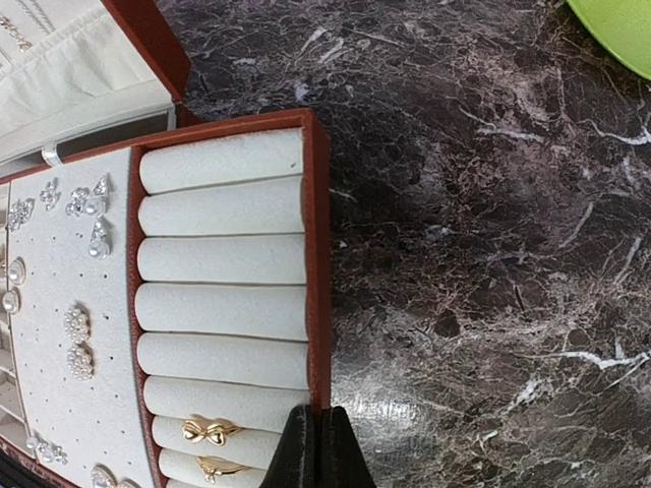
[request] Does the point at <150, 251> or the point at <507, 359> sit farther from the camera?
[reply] point at <507, 359>
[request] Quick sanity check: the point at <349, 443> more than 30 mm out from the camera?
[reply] yes
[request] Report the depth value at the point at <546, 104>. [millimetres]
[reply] 184
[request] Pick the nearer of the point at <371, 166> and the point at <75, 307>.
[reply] point at <75, 307>
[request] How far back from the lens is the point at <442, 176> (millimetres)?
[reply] 194
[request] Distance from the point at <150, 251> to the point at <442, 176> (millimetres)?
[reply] 164
